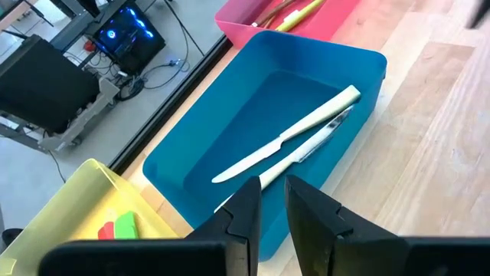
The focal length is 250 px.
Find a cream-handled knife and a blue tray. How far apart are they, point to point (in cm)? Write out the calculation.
Cream-handled knife: pixel (347, 96), depth ≈ 29.9 cm
Blue tray: pixel (289, 70), depth ≈ 36.9 cm
Gap across the image ≈ 7.8 cm
Depth gap = 36.9 - 29.9 = 7.0 cm
Distance = √(gap across the image² + depth gap²) = √(7.8² + 7.0²) = 10.5 cm
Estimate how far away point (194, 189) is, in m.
0.338
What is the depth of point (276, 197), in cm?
28.9
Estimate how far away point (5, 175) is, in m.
2.366
